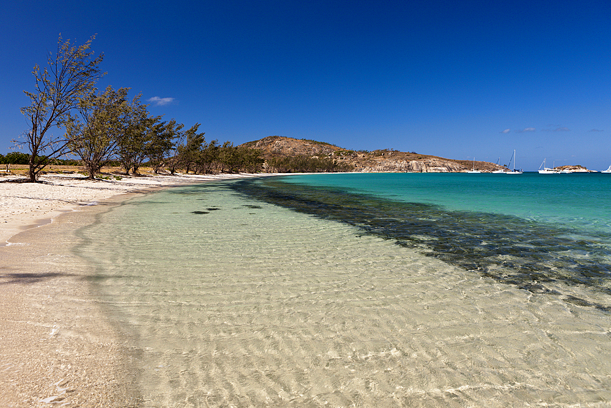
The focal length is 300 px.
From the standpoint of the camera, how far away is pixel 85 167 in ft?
103

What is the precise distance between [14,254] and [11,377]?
483 cm

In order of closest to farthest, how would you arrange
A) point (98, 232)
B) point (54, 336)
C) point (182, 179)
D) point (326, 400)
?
point (326, 400)
point (54, 336)
point (98, 232)
point (182, 179)

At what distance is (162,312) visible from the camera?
3924 mm

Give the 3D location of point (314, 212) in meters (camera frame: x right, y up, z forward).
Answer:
(0.43, -0.41, 14.46)

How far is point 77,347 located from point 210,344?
1294 millimetres

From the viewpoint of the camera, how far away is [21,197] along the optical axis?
1453cm

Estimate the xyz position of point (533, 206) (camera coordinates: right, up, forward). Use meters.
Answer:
(14.21, -0.15, 18.62)

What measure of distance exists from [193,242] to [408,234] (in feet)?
21.1

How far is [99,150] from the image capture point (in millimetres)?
28875

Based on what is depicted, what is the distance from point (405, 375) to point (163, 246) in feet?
21.1

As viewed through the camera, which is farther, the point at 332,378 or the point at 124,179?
the point at 124,179

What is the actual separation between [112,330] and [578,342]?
5398 mm

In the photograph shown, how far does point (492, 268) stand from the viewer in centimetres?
612

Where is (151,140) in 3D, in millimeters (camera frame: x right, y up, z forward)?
(-23268, 9529, 45156)

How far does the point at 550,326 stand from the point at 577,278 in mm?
2703

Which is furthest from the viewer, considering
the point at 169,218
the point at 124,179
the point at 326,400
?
the point at 124,179

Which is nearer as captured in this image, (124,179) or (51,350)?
(51,350)

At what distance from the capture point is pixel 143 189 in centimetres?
2680

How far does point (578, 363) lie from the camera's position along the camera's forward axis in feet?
10.1

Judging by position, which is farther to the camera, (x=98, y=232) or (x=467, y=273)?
(x=98, y=232)

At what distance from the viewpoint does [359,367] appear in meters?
2.92

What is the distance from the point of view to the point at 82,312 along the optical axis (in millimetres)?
3768
